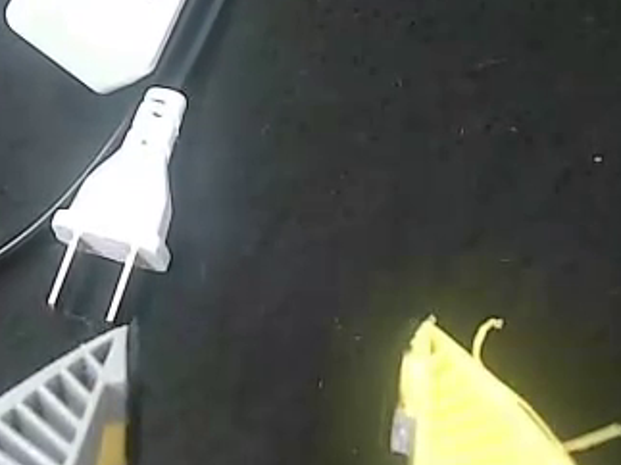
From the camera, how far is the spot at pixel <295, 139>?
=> 19.6 centimeters.
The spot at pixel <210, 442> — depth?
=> 17.0 centimeters.
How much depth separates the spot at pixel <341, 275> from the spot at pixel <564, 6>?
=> 2.9 centimeters.
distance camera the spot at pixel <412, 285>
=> 18.5 centimeters.
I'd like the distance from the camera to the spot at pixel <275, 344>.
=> 17.8 centimeters.
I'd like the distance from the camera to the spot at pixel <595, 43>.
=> 21.0 centimeters.
